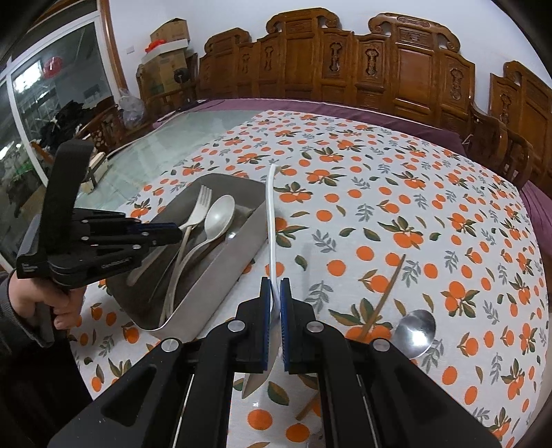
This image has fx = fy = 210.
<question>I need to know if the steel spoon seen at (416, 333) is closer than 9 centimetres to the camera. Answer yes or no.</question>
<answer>No.</answer>
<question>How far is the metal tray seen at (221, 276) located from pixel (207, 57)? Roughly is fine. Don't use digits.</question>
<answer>Two hundred five centimetres.</answer>
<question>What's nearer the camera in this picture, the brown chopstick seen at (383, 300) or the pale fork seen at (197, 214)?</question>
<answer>The brown chopstick.</answer>
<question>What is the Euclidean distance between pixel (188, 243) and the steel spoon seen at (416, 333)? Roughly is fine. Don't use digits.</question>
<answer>Twenty-eight centimetres.</answer>
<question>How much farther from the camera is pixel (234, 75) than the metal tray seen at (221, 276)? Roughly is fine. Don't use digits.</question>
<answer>One hundred thirteen centimetres.</answer>
